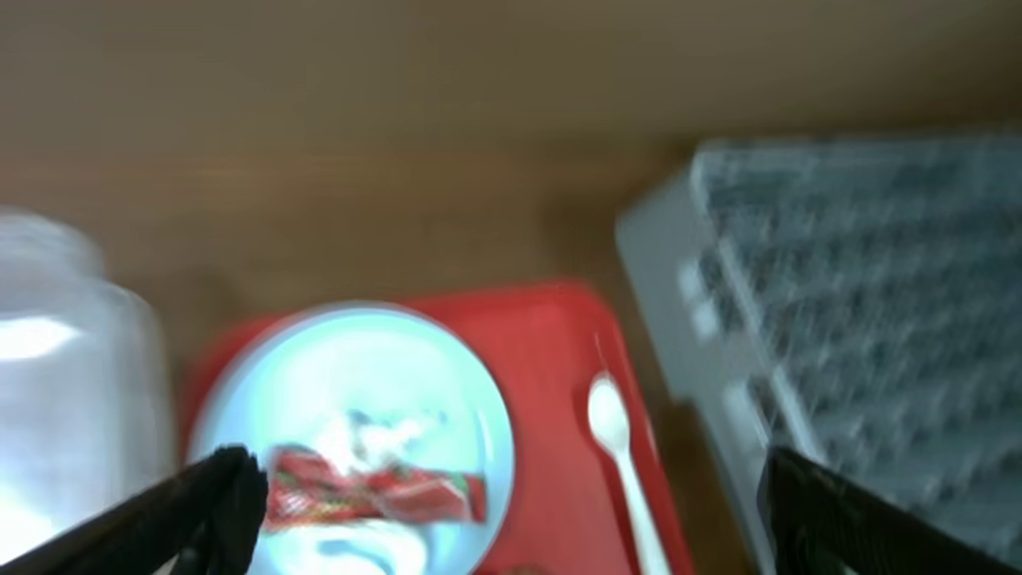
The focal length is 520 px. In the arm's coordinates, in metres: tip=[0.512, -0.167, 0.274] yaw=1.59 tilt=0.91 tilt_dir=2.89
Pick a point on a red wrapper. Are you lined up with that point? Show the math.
Red wrapper: pixel (409, 495)
Going straight down, the gripper lands at: (374, 500)
Offset right in the image ~ 0.022 m
Offset up in the image ~ 0.003 m
Image right, in the arm's axes = (cos(yaw), sin(yaw)) = (cos(1.59), sin(1.59)) = (-0.019, 1.000)
Image up, in the arm's axes = (-sin(yaw), cos(yaw)) = (-1.000, -0.019)
Move = offset right * image right + offset up * image up = 0.022 * (-0.019, 1.000) + 0.003 * (-1.000, -0.019) = (-0.003, 0.022) m
Goal = tip + move = (0.512, -0.167) + (-0.003, 0.022) = (0.509, -0.145) m
Length of the move = sqrt((-0.003)**2 + 0.022**2) = 0.022 m
Lined up (within 0.02 m)? 0.022 >= 0.02, so no
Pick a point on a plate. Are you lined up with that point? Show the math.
Plate: pixel (363, 358)
Going straight down, the gripper lands at: (374, 500)
Offset right in the image ~ -0.017 m
Offset up in the image ~ 0.090 m
Image right, in the arm's axes = (cos(yaw), sin(yaw)) = (cos(1.59), sin(1.59)) = (-0.019, 1.000)
Image up, in the arm's axes = (-sin(yaw), cos(yaw)) = (-1.000, -0.019)
Move = offset right * image right + offset up * image up = -0.017 * (-0.019, 1.000) + 0.090 * (-1.000, -0.019) = (-0.090, -0.019) m
Goal = tip + move = (0.512, -0.167) + (-0.090, -0.019) = (0.422, -0.186) m
Length of the move = sqrt((-0.090)**2 + (-0.019)**2) = 0.092 m
Lined up (within 0.02 m)? 0.092 >= 0.02, so no
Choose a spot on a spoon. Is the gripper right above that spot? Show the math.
Spoon: pixel (609, 416)
Going straight down, the gripper lands at: (374, 500)
Offset right in the image ~ 0.168 m
Offset up in the image ~ 0.062 m
Image right, in the arm's axes = (cos(yaw), sin(yaw)) = (cos(1.59), sin(1.59)) = (-0.019, 1.000)
Image up, in the arm's axes = (-sin(yaw), cos(yaw)) = (-1.000, -0.019)
Move = offset right * image right + offset up * image up = 0.168 * (-0.019, 1.000) + 0.062 * (-1.000, -0.019) = (-0.065, 0.167) m
Goal = tip + move = (0.512, -0.167) + (-0.065, 0.167) = (0.447, 0.000) m
Length of the move = sqrt((-0.065)**2 + 0.167**2) = 0.179 m
Lined up (within 0.02 m)? 0.179 >= 0.02, so no
